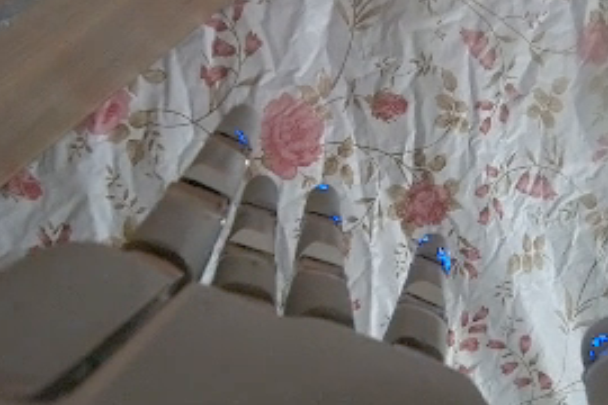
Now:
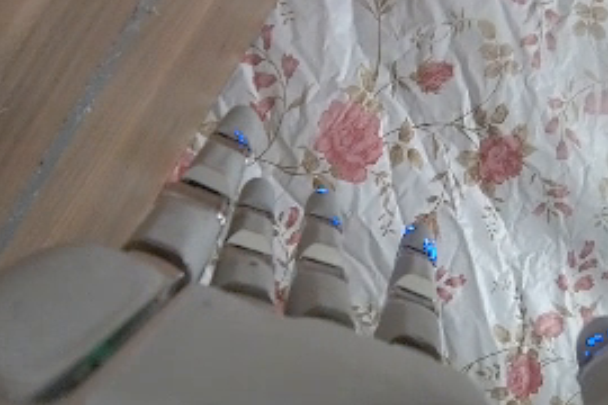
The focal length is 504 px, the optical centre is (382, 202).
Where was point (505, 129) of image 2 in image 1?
[439, 178]
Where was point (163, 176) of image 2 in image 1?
[91, 106]
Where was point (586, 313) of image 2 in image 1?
[463, 373]
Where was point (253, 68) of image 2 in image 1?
[215, 33]
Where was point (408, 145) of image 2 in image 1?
[345, 160]
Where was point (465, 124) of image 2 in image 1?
[403, 161]
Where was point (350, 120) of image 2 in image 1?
[295, 117]
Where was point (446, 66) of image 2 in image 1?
[402, 101]
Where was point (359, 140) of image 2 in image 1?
[298, 139]
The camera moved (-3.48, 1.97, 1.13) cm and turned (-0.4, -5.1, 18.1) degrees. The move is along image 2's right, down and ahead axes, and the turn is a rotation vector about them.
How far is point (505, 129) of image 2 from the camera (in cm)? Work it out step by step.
Match in image 1: (439, 178)
Lens distortion: small
With the camera's turn undone = (439, 178) rotated by (0.4, 5.1, -18.1) degrees = (473, 150)
Parallax in x = 473 − 505 = -32 px
Pixels from centre = 473 − 382 = 91 px
Depth = (focal length × move right − pixels from centre × move ahead) ÷ parallax = (504 × (-3.48) − 91 × 1.13) ÷ (-32) = (-1753.92 − 102.83) ÷ (-32) = -1856.75 ÷ (-32) = 58.0 cm
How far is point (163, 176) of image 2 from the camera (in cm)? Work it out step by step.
Match in image 1: (91, 106)
Lens distortion: small, but non-square pixels can throw off triangulation
Depth by eye ≈ 49.7 cm
